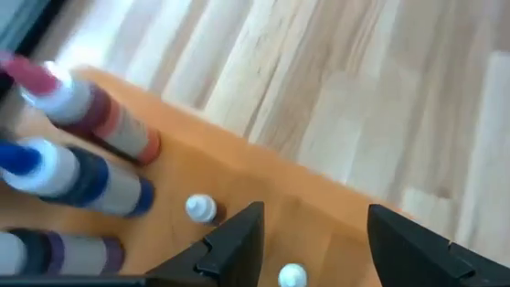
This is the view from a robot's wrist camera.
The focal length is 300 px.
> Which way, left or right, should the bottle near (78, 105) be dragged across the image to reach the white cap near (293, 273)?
right
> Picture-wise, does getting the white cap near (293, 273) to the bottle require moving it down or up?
up
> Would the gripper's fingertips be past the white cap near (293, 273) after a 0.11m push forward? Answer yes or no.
Yes
